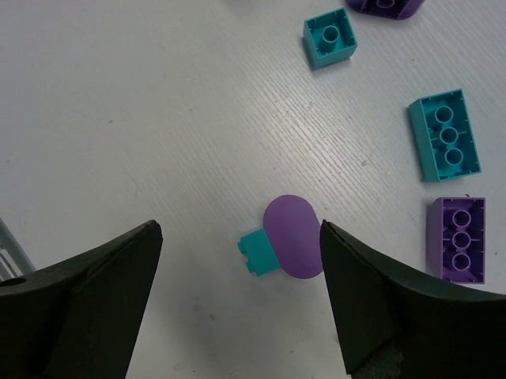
Should I advise someone starting from the small teal brick located at (439, 118) to search to the right in the image for the purple oval lego located at (290, 220)?
A: no
B: yes
A: no
Should a centred tool travel away from or towards the right side of the frame to grab the small teal brick located at (439, 118)?
A: away from
B: towards
B: towards
Using screen coordinates where y increases downward, is the dy needed to move a cursor from the small teal brick located at (439, 118) to the purple oval lego located at (290, 220) positive or negative?
A: negative
B: positive
B: positive
If the purple oval lego located at (290, 220) tows the purple brick located at (455, 236) behind it, which way is the pair heading in the image, left or right?
A: right
B: left
B: left
